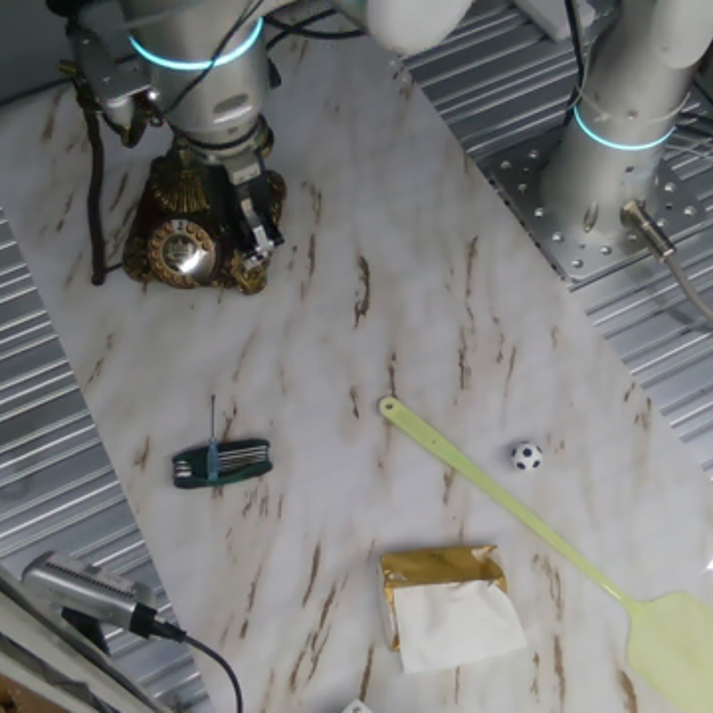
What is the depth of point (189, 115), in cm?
72.1
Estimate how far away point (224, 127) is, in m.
0.735
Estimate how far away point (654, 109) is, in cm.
103.1
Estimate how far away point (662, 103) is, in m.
1.026
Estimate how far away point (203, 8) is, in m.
0.630
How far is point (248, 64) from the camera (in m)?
0.699
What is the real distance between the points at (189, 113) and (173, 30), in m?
0.086
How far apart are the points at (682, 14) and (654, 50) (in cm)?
6.1
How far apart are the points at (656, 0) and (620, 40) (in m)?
0.085
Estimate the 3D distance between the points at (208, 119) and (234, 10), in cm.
10.2
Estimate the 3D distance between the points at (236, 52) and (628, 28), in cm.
47.1
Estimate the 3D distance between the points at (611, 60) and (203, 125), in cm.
49.5
